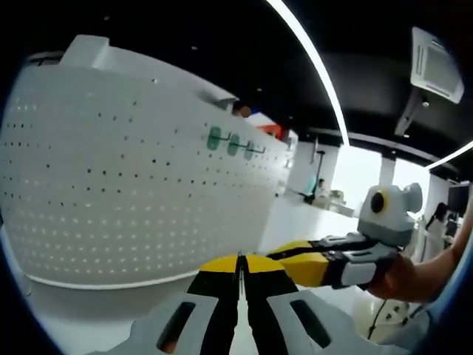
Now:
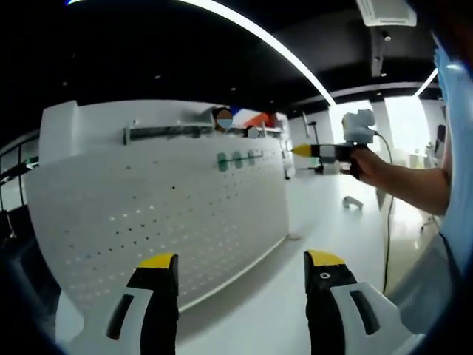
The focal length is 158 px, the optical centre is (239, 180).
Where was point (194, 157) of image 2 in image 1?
[183, 117]
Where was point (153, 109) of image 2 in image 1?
[176, 77]
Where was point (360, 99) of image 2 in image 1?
[373, 150]
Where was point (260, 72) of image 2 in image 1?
[291, 84]
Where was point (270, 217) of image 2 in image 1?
[244, 226]
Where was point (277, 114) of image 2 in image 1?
[290, 131]
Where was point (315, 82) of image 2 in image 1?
[338, 116]
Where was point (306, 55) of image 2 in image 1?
[341, 87]
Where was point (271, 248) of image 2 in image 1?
hidden
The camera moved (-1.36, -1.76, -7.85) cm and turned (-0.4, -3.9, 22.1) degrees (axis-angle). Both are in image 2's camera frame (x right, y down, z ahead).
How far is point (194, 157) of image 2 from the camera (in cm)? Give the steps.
In image 1: (183, 117)
Lens distortion: too large to triangulate
Depth ≈ 31.2 cm
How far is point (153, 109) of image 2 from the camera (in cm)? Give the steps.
In image 1: (176, 77)
Lens distortion: too large to triangulate
Depth ≈ 234.3 cm
